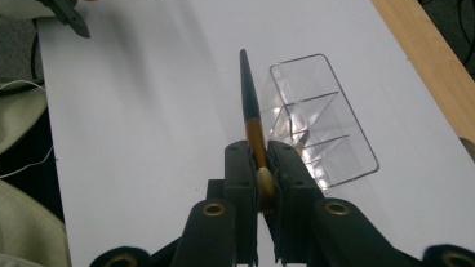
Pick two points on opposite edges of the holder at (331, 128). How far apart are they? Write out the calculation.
True span ≈ 14.8 cm
Edges: (280, 64), (340, 184)
Span in the image = sqrt((340 - 280)^2 + (184 - 64)^2) = 134 px
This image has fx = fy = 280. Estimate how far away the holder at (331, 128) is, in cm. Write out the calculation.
Depth = focal length * true span / span in the image = 280 * 14.8 / 134 = 30.9 cm
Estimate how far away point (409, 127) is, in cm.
37.6
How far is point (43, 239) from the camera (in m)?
0.342
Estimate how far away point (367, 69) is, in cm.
40.3
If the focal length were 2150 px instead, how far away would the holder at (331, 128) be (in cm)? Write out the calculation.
Depth = focal length * true span / span in the image = 2150 * 14.8 / 134 = 237.5 cm
